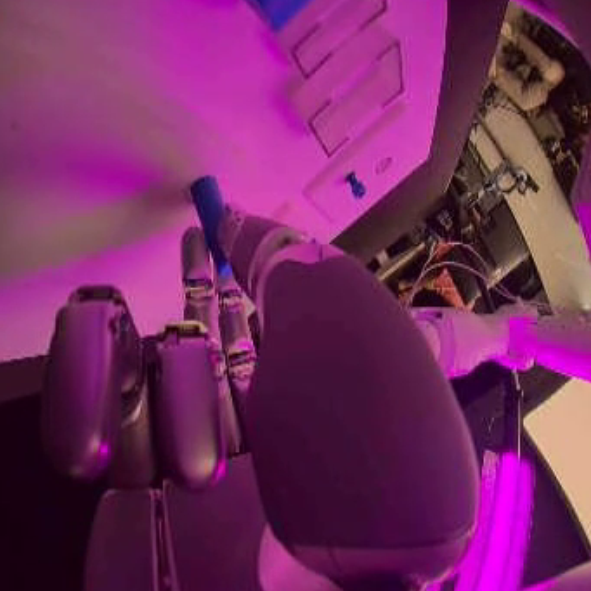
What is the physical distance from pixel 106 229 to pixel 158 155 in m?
0.05

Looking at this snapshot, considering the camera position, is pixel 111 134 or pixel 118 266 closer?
pixel 111 134

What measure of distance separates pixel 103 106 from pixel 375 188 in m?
0.29

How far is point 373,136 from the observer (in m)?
0.18

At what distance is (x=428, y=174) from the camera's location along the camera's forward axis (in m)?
0.36

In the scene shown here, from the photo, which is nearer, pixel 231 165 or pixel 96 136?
pixel 96 136

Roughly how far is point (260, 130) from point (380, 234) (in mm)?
449

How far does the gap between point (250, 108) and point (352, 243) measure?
0.36 meters

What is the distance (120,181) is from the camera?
95 mm

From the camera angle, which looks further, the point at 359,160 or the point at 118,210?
the point at 359,160

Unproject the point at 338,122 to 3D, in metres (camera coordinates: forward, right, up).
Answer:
(0.134, 0.028, 0.089)

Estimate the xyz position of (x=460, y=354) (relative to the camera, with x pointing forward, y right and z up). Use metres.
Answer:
(0.365, 0.305, -0.082)

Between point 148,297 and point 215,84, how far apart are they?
0.16 m

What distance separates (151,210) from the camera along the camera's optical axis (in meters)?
0.12

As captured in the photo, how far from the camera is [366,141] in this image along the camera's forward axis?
184 mm

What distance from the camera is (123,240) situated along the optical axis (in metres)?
0.12

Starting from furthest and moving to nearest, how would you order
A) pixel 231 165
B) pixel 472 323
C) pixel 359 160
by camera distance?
pixel 472 323 → pixel 359 160 → pixel 231 165

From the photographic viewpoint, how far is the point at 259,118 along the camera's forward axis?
0.12m

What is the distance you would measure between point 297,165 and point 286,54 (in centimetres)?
8.0

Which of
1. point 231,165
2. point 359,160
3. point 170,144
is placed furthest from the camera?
point 359,160

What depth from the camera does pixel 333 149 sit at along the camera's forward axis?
0.490ft

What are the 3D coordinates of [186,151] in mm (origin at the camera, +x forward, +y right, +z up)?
(109, -58, 63)

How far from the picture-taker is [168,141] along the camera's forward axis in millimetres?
97
